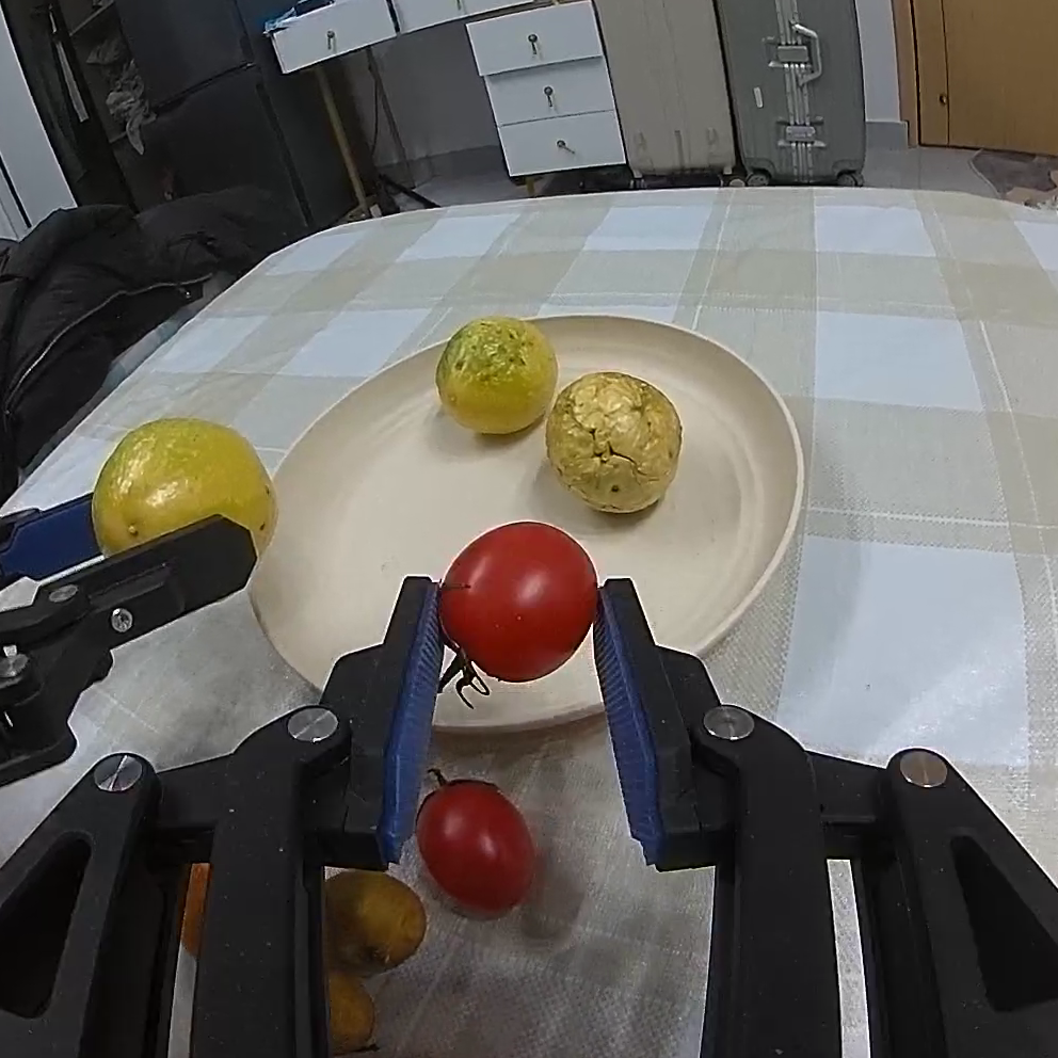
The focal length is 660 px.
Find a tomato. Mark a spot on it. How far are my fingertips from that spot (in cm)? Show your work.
Where the fingertips would meet: pixel (520, 623), depth ~ 12.9 cm
Tomato: pixel (518, 597), depth ~ 10.7 cm
Ahead = object depth - fingertip depth = 10.7 - 12.9 = -2.2 cm
Right of the fingertips ~ -0.1 cm
Down from the fingertips ~ -1.1 cm
Straight-line distance = sqrt(ahead**2 + right**2 + down**2) = sqrt((-2.2)**2 + (-0.1)**2 + (-1.1)**2) = 2.5 cm
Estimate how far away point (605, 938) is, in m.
0.123
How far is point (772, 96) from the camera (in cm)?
140.2
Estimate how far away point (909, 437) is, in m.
0.222
